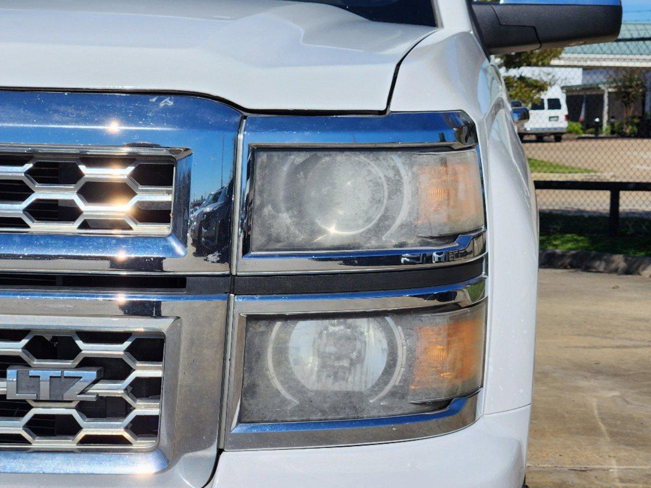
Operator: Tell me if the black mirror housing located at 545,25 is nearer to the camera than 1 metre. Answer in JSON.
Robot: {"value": false}
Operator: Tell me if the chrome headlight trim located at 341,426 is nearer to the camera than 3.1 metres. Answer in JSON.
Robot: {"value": true}
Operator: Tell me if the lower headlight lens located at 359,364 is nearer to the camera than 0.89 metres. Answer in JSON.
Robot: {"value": false}
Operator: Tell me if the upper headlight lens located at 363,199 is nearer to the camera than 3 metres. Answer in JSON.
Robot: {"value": true}
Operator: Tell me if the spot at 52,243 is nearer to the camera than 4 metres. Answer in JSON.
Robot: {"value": true}
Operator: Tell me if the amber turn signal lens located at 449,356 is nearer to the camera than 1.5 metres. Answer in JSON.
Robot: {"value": false}
